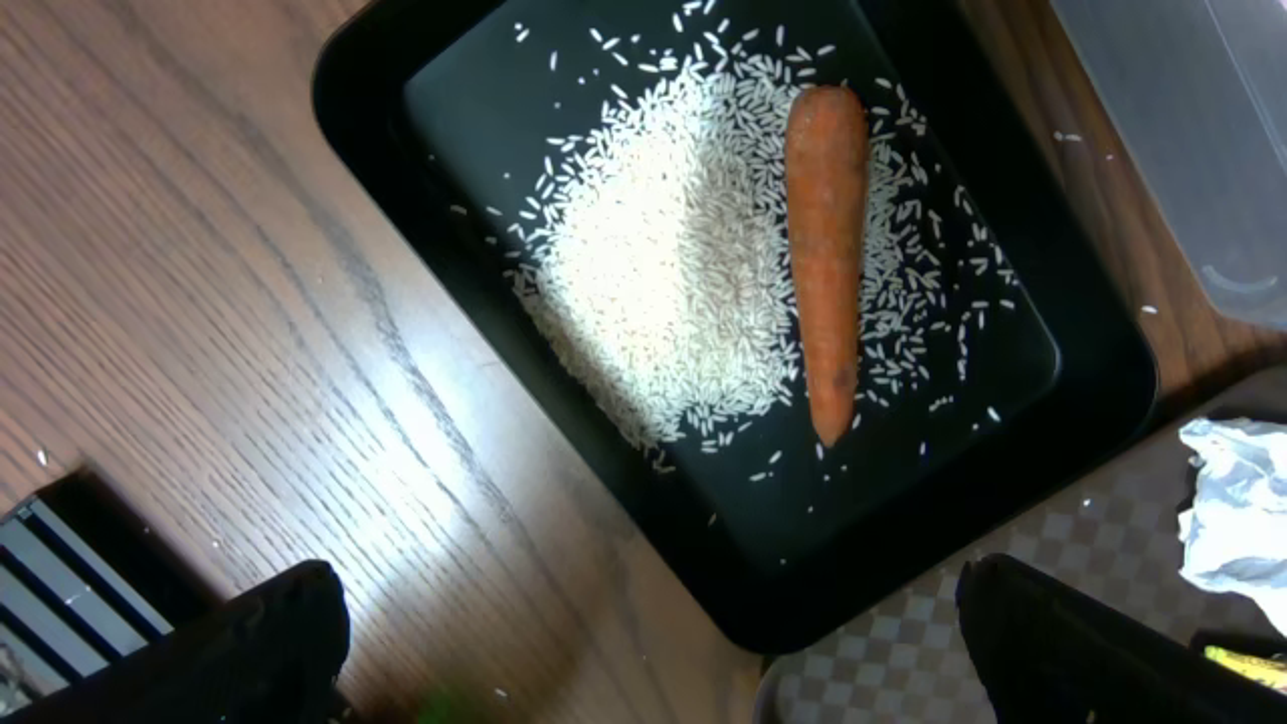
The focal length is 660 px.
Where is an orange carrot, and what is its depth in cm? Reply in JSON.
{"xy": [825, 123], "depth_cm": 21.6}
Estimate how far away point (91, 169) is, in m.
0.243
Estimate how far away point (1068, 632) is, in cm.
6.8
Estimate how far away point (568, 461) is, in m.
0.275
